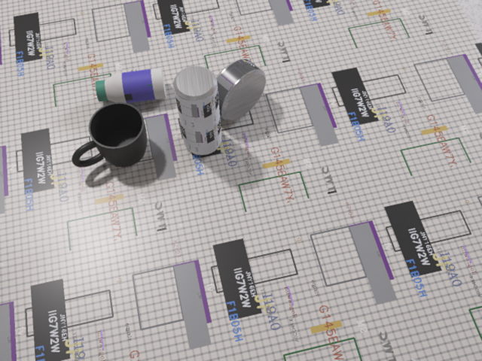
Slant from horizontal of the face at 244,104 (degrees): 90
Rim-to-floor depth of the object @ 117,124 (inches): 2.1
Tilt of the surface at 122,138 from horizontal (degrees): 0
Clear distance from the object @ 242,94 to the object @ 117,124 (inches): 3.6
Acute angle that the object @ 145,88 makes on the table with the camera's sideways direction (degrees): 9
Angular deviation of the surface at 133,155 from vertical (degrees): 6
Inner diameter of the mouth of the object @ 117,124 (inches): 2.7
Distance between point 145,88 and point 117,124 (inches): 2.5
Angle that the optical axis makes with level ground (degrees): 62
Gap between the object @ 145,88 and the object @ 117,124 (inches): 1.3
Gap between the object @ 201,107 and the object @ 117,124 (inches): 1.8
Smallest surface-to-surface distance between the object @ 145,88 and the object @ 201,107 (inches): 2.2
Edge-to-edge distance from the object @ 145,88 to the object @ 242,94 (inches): 2.7
